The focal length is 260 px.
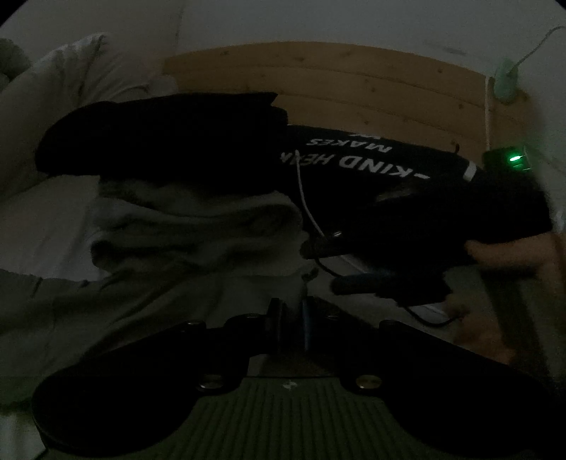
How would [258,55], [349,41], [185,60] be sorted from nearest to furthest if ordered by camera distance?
1. [349,41]
2. [258,55]
3. [185,60]

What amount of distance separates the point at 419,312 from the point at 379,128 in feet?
1.56

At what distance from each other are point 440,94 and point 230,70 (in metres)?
0.67

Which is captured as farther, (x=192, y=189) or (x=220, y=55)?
(x=220, y=55)

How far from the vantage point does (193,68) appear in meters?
0.85

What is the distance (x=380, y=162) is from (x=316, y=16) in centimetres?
61.4

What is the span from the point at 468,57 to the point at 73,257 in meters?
0.86

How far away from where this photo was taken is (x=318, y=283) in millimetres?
307

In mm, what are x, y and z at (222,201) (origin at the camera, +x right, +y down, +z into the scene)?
(-76, -44, 290)

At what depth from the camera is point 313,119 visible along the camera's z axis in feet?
2.19

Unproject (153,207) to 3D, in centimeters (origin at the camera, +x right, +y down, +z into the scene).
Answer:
(-15.4, -3.8, 27.1)

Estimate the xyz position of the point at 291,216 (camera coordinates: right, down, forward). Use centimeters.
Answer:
(0.1, -2.8, 30.8)

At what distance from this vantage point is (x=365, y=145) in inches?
15.75

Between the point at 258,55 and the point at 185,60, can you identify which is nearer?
the point at 258,55

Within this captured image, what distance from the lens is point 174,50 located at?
93.7 cm

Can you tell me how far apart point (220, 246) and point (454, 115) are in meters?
0.56

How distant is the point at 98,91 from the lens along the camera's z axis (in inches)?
19.32

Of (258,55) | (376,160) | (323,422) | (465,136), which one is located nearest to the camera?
(323,422)

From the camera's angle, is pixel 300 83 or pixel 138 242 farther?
pixel 300 83

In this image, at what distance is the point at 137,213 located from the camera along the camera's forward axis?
0.26 m

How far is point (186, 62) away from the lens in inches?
33.61

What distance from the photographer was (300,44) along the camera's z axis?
0.61 m

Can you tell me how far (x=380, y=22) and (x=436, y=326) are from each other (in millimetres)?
719
